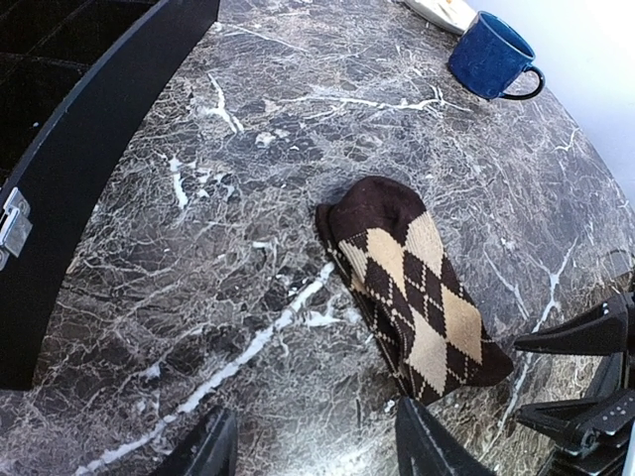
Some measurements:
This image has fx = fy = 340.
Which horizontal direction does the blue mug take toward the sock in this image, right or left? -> left
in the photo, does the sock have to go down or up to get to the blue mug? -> up
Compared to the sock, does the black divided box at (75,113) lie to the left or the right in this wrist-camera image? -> left
